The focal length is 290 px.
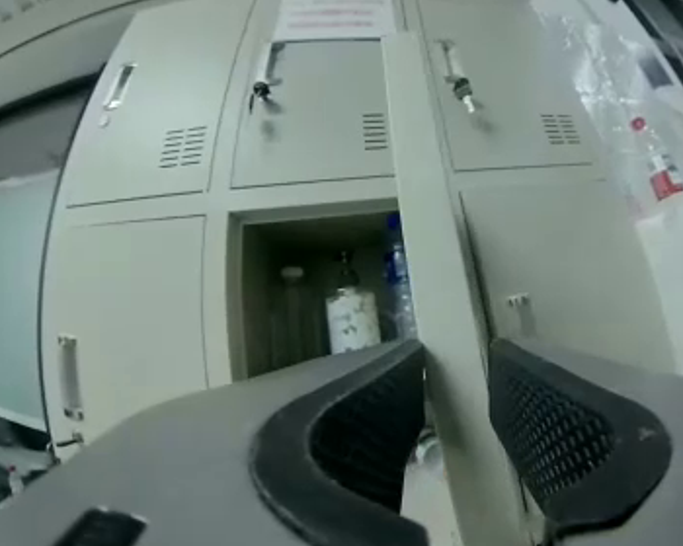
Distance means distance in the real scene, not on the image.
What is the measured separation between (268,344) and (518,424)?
46.4 cm

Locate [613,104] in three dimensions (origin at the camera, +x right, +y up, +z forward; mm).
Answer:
(571, 348, 381)

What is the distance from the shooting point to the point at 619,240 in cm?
30.2

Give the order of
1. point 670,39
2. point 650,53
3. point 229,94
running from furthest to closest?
point 670,39 → point 650,53 → point 229,94

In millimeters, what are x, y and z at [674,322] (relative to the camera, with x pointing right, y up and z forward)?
(455, -111, 260)

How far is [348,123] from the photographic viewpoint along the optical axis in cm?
37.5

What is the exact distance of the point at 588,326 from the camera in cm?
29.2

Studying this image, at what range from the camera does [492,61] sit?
0.371m

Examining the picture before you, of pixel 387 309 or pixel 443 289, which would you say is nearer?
pixel 443 289

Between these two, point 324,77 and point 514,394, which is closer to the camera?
point 514,394

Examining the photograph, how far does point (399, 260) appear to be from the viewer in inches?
17.88

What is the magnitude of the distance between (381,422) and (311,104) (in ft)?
1.345

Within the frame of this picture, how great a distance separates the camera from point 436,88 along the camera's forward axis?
37.2 centimetres

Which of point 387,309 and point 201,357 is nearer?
point 201,357

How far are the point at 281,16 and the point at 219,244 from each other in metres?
0.411

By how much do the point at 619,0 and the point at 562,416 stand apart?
8.682ft

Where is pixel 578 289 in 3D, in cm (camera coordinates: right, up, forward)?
(29.3, -3.8, 30.2)

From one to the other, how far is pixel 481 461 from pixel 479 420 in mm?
20

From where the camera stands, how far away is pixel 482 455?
11.3 centimetres

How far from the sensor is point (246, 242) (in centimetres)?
41.3

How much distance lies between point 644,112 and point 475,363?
77.2 centimetres

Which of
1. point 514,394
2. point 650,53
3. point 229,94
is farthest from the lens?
point 650,53

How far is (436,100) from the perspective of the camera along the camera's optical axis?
0.368m
